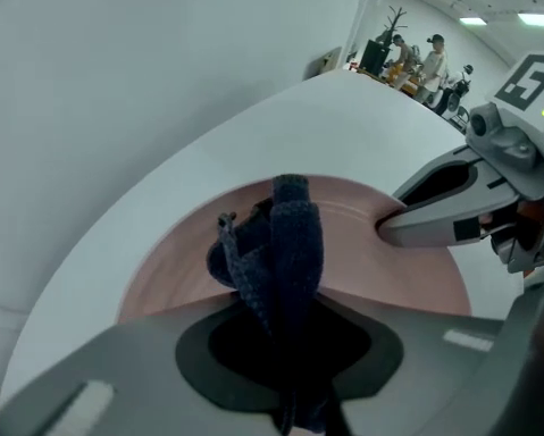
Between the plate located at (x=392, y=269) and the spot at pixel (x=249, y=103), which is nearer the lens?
the plate located at (x=392, y=269)
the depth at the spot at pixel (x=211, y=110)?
29.9 centimeters
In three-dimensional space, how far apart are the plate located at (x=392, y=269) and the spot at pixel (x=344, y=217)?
6.5 centimeters
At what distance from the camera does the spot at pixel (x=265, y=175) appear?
17.1 centimeters
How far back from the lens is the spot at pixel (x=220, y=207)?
11.9 centimeters
